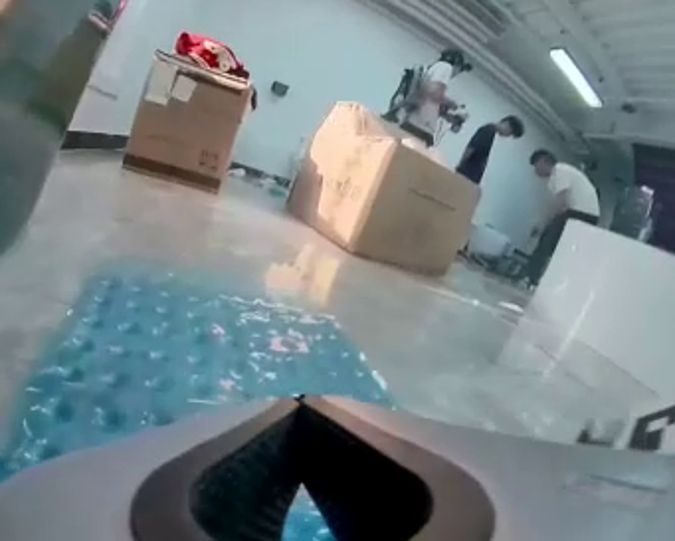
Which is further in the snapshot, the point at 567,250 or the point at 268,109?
the point at 268,109

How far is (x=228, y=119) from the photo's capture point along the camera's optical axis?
1168 millimetres

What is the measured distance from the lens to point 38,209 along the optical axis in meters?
0.415

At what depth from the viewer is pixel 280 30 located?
2.524 metres

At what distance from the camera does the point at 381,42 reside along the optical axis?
292.6 centimetres

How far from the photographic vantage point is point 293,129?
9.728 feet

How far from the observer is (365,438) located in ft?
0.260

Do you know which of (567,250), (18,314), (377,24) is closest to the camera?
(18,314)

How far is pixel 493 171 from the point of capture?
4039mm

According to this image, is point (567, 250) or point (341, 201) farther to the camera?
point (567, 250)

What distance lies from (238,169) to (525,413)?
2.836m

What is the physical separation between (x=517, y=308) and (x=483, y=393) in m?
1.146

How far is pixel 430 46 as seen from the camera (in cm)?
313.5

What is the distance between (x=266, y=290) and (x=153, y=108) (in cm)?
108.1

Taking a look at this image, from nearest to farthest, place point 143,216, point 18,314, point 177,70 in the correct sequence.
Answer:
point 18,314 < point 143,216 < point 177,70

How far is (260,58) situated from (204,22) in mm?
678

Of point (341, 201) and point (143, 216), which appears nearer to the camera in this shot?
point (143, 216)

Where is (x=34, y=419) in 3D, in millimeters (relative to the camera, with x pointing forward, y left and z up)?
(142, 218, -116)

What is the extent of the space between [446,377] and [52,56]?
715 millimetres

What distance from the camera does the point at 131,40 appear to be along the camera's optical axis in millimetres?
1222

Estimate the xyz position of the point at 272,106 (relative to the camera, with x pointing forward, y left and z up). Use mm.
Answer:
(2797, 642, 1717)

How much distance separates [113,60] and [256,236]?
1615mm

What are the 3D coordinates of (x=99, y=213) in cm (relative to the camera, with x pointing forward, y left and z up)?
(53.6, 52.9, 12.7)
